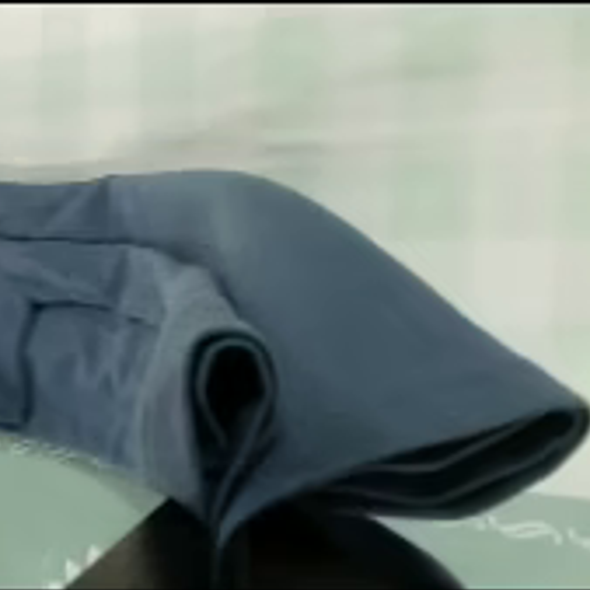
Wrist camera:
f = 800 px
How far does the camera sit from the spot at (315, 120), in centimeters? Roughly 43.5cm
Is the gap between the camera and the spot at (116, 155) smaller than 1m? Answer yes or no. Yes
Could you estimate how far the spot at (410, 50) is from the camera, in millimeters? Roughly 416mm
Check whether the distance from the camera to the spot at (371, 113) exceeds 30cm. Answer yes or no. Yes
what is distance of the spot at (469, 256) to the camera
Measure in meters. Roughly 0.397m
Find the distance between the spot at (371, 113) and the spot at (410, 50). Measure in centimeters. Roughly 3.5cm
